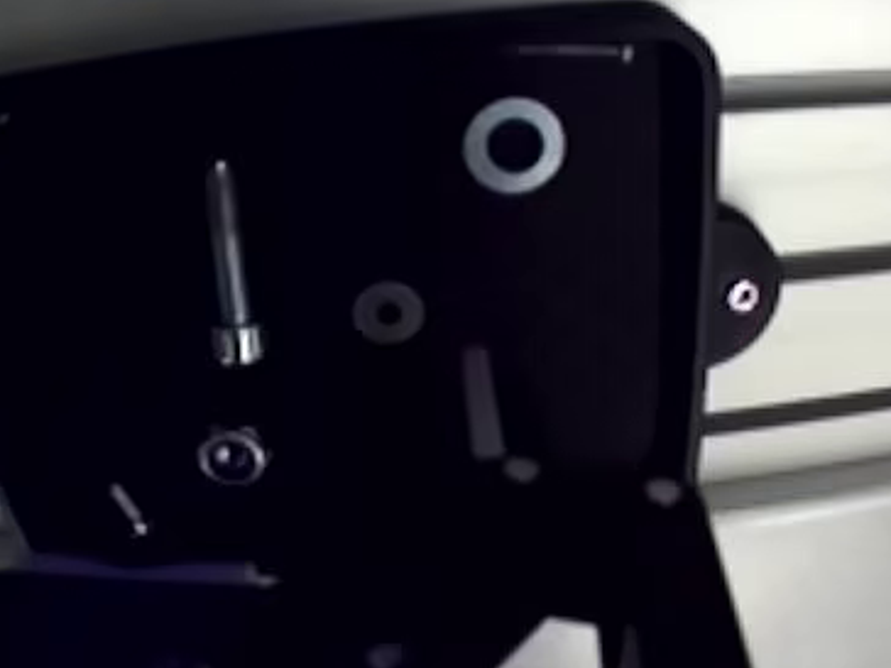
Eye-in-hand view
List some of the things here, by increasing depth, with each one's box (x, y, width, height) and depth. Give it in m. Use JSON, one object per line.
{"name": "silver metal washer", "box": [463, 98, 102, 98], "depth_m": 0.215}
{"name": "silver metal bolt", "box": [206, 159, 58, 208], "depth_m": 0.227}
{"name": "small metal screw", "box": [727, 279, 34, 37], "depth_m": 0.227}
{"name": "silver metal washer", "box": [352, 281, 74, 64], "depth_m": 0.236}
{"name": "small metal screw", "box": [198, 428, 71, 56], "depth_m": 0.251}

